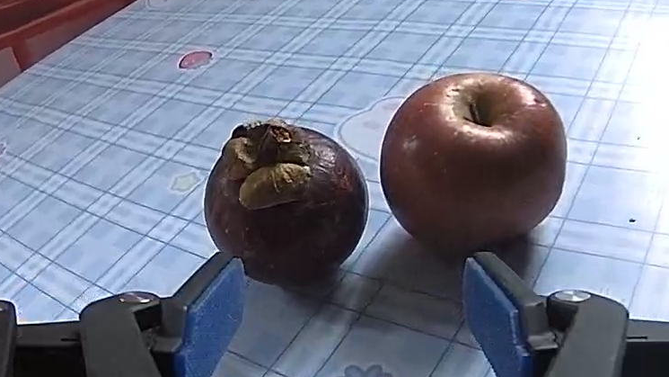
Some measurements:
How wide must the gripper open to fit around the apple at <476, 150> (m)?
About 0.065 meters

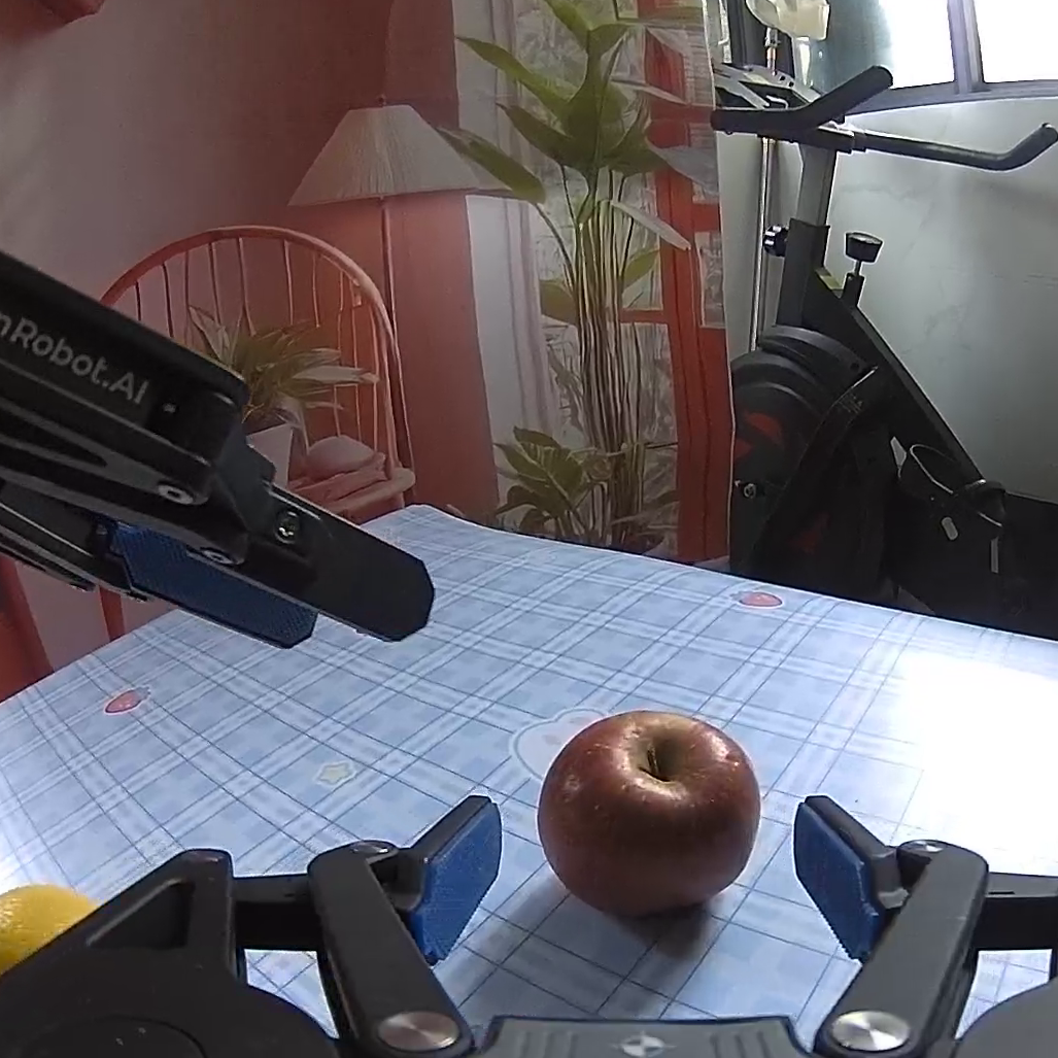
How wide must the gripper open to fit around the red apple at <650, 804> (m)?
About 0.065 meters

